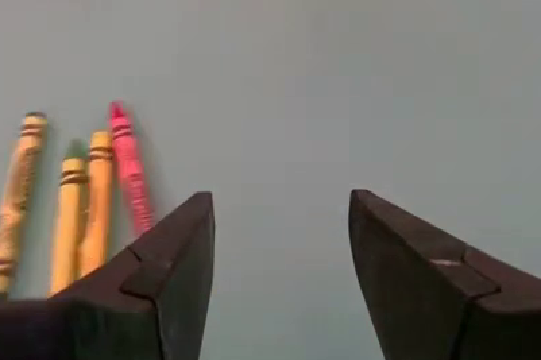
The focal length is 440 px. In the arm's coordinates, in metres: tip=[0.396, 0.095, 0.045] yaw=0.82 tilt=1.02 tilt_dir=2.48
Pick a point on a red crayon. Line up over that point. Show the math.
Red crayon: at (131, 178)
Spot straight below the gripper: (290, 283)
Error right in the image ≈ -0.059 m
Error up in the image ≈ 0.042 m
Image right, in the arm's axes = (cos(yaw), sin(yaw)) = (cos(0.82), sin(0.82)) = (0.682, 0.731)
Image up, in the arm's axes = (-sin(yaw), cos(yaw)) = (-0.731, 0.682)
Move = error right · image right + error up · image up = -0.059 · (0.682, 0.731) + 0.042 · (-0.731, 0.682) = (-0.071, -0.014) m
Target = tip + move = (0.396, 0.095) + (-0.071, -0.014) = (0.325, 0.081) m
Length of the move = √((-0.071)² + (-0.014)²) = 0.072 m
Lined up before moving (within 0.02 m)? 0.072 ≥ 0.02, so no
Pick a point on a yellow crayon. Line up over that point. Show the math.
Yellow crayon: at (0, 266)
Spot straight below the gripper: (290, 283)
Error right in the image ≈ -0.104 m
Error up in the image ≈ 0.009 m
Image right, in the arm's axes = (cos(yaw), sin(yaw)) = (cos(0.82), sin(0.82)) = (0.682, 0.731)
Image up, in the arm's axes = (-sin(yaw), cos(yaw)) = (-0.731, 0.682)
Move = error right · image right + error up · image up = -0.104 · (0.682, 0.731) + 0.009 · (-0.731, 0.682) = (-0.078, -0.070) m
Target = tip + move = (0.396, 0.095) + (-0.078, -0.070) = (0.318, 0.025) m
Length of the move = √((-0.078)² + (-0.070)²) = 0.105 m
Lined up before moving (within 0.02 m)? 0.105 ≥ 0.02, so no
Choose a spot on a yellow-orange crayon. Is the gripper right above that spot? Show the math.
Yellow-orange crayon: at (72, 185)
Spot straight below the gripper: (290, 283)
Error right in the image ≈ -0.084 m
Error up in the image ≈ 0.042 m
Image right, in the arm's axes = (cos(yaw), sin(yaw)) = (cos(0.82), sin(0.82)) = (0.682, 0.731)
Image up, in the arm's axes = (-sin(yaw), cos(yaw)) = (-0.731, 0.682)
Move = error right · image right + error up · image up = -0.084 · (0.682, 0.731) + 0.042 · (-0.731, 0.682) = (-0.088, -0.033) m
Target = tip + move = (0.396, 0.095) + (-0.088, -0.033) = (0.308, 0.062) m
Length of the move = √((-0.088)² + (-0.033)²) = 0.094 m
Lined up (within 0.02 m)? 0.094 ≥ 0.02, so no
